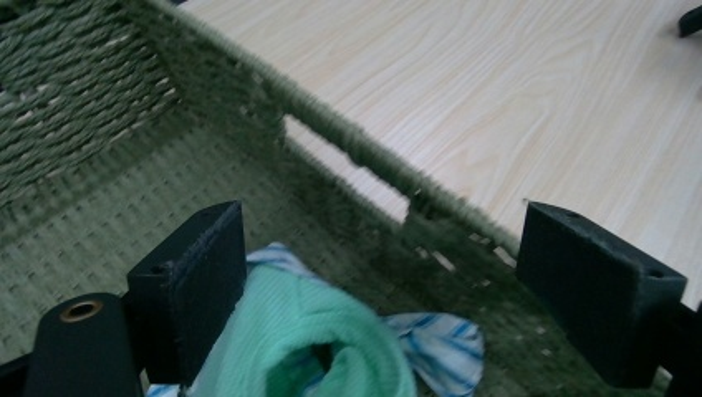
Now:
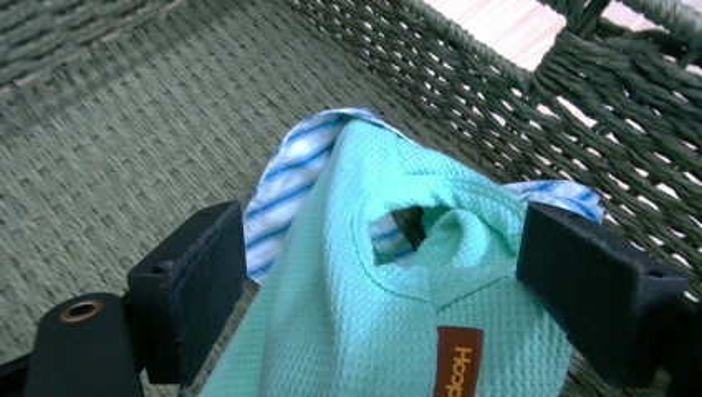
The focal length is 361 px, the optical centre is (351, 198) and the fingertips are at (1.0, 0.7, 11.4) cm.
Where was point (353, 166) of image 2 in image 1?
[255, 313]
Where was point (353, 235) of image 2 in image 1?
[245, 390]
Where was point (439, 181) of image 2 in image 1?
[335, 318]
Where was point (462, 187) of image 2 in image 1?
[354, 325]
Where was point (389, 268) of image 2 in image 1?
out of view
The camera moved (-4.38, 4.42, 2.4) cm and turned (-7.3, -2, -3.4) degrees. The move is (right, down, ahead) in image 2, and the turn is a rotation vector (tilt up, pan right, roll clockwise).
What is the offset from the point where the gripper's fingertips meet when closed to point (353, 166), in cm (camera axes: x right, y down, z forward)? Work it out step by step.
In image 1: (255, 313)
Lens distortion: small
Without the rotation = (255, 313) rotated by (7.3, 2, 3.4) degrees = (266, 258)
Shift in y = 258 − 166 = 92 px
Pixels from centre = 258 − 198 = 60 px
Depth = (focal length × move down − pixels from centre × move ahead) ÷ shift = (361 × 4.42 − 60 × 2.4) ÷ 92 = (1595.62 − 144) ÷ 92 = 1451.62 ÷ 92 = 15.8 cm
Right of the camera = (x − centre x) × depth ÷ focal length = (353 − 351) × 15.8 ÷ 361 = 0.1 cm
Down from the camera = (y − centre y) × depth ÷ focal length = (166 − 198) × 15.8 ÷ 361 = -1.4 cm
Offset = (right, down, depth) − fingertips = (0.1, -1.4, 15.8) − (1.0, 0.7, 11.4) = (-0.9, -2.1, 4.4) cm
Between the fingers? no
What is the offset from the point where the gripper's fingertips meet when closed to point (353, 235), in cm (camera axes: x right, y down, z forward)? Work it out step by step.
In image 1: (245, 390)
Lens distortion: small
Without the rotation = (245, 390) rotated by (7.3, 2, 3.4) degrees = (255, 327)
Shift in x = 255 − 353 = -98 px
Pixels from centre = 255 − 351 = -96 px
Depth = (focal length × move right − pixels from centre × move ahead) ÷ shift = (361 × (-4.38) − (-96) × 2.4) ÷ (-98) = (-1581.18 − (-230.4)) ÷ (-98) = -1350.78 ÷ (-98) = 13.8 cm
Right of the camera = (x − centre x) × depth ÷ focal length = (353 − 351) × 13.8 ÷ 361 = 0.1 cm
Down from the camera = (y − centre y) × depth ÷ focal length = (235 − 198) × 13.8 ÷ 361 = 1.4 cm
Offset = (right, down, depth) − fingertips = (0.1, 1.4, 13.8) − (1.0, 0.7, 11.4) = (-0.9, 0.7, 2.4) cm
Between the fingers? no
